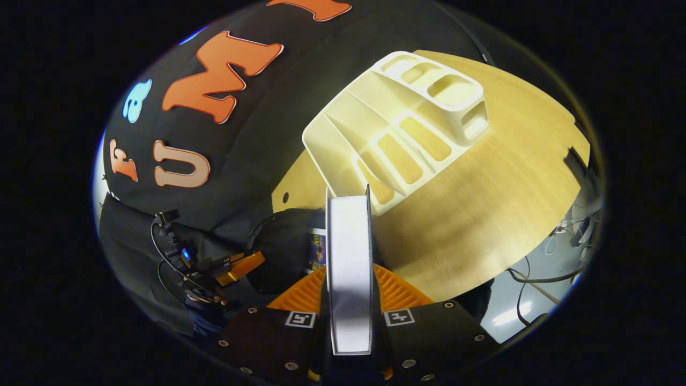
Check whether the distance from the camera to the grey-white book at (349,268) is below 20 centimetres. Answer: yes
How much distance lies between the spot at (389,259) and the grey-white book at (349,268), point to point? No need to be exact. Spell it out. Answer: twenty-seven centimetres
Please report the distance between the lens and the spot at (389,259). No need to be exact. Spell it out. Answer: thirty-four centimetres
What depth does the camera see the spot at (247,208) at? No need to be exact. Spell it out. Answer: ninety-five centimetres
